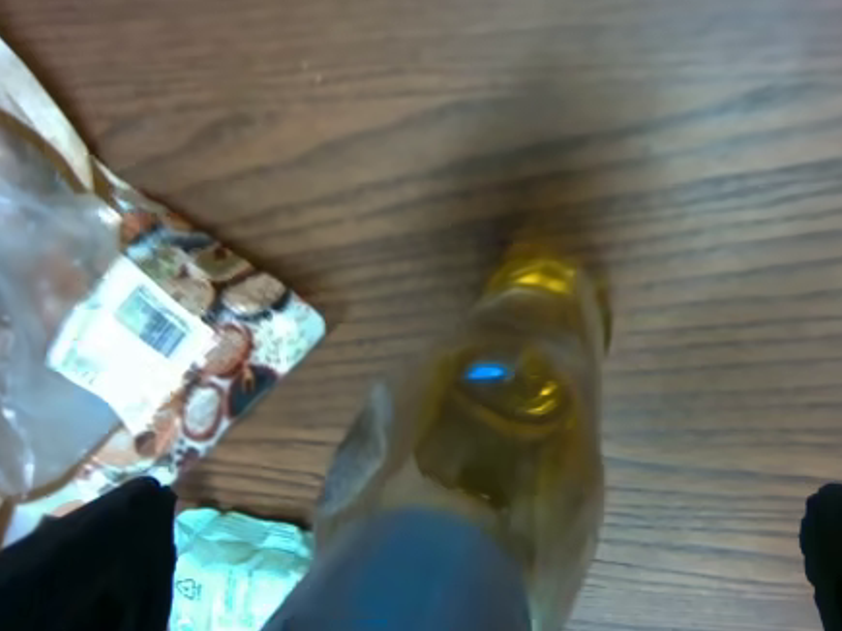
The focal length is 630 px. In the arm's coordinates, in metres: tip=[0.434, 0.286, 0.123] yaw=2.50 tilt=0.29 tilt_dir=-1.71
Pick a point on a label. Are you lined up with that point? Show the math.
Label: pixel (130, 341)
Going straight down, the gripper lands at: (557, 321)
Offset right in the image: about -0.136 m
Offset up in the image: about -0.005 m
Image right, in the arm's axes = (cos(yaw), sin(yaw)) = (cos(2.50), sin(2.50)) = (-0.801, 0.598)
Image up, in the arm's axes = (-sin(yaw), cos(yaw)) = (-0.598, -0.801)
Move = offset right * image right + offset up * image up = -0.136 * (-0.801, 0.598) + (-0.005) * (-0.598, -0.801) = (0.112, -0.077) m
Target = tip + move = (0.434, 0.286) + (0.112, -0.077) = (0.546, 0.209) m
Length of the move = sqrt(0.112^2 + (-0.077)^2) = 0.136 m
Lined up (within 0.02 m)? 0.136 >= 0.02, so no
